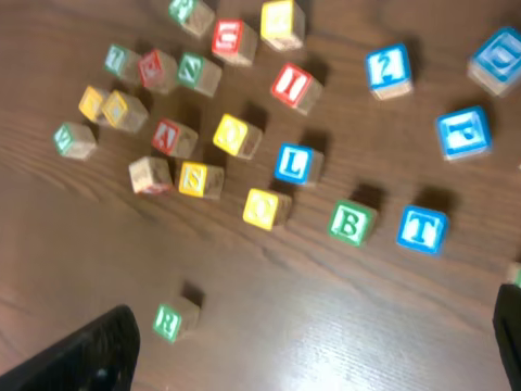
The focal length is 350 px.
How much should the claw move across and up or down to aim at the block @ [506, 59]?
Shift it 137 millimeters right and 56 millimeters up.
Is the yellow cube @ [267, 206] on the gripper's right or left side?
Looks like left.
How much farther forward along the approach axis is the block @ [506, 59] than the fingertips?
I'd say 184 millimeters.
How far should I advance the hand so its fingertips are level with the yellow cube @ [267, 206]?
Approximately 204 millimeters.
